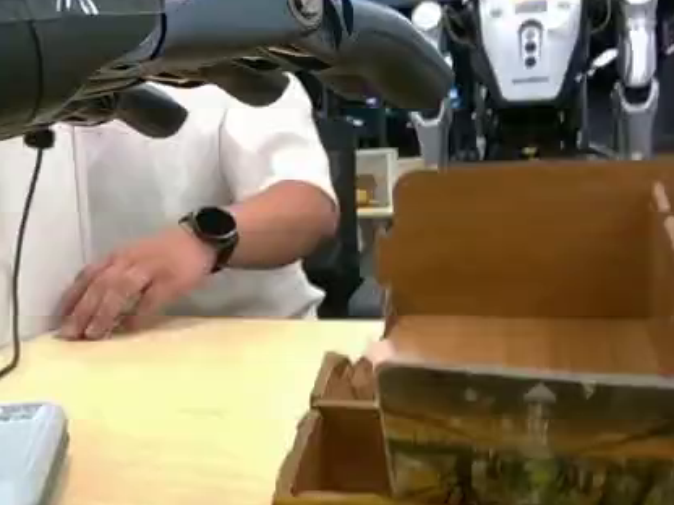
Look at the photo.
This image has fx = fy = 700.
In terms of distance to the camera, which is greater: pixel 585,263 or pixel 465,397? pixel 585,263
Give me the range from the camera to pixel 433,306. 298 mm
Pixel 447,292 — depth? 296 mm
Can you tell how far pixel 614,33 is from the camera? 2055 mm
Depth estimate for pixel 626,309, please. 284 mm
